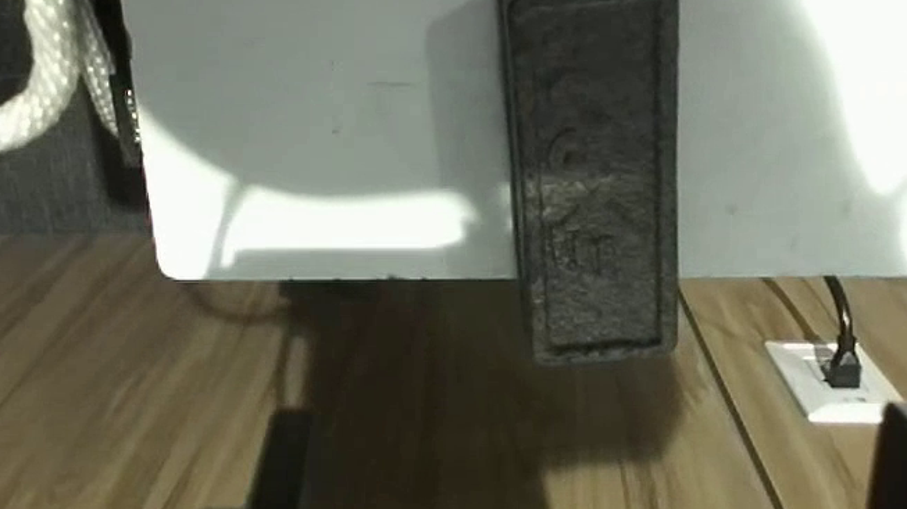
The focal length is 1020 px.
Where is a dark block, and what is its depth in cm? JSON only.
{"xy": [599, 45], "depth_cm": 30.8}
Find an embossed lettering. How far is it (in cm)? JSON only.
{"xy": [588, 251], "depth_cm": 34.2}
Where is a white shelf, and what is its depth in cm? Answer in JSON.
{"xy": [311, 142], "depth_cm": 35.0}
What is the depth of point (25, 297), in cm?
114.9
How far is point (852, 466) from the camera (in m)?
0.75
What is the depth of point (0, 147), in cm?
39.7
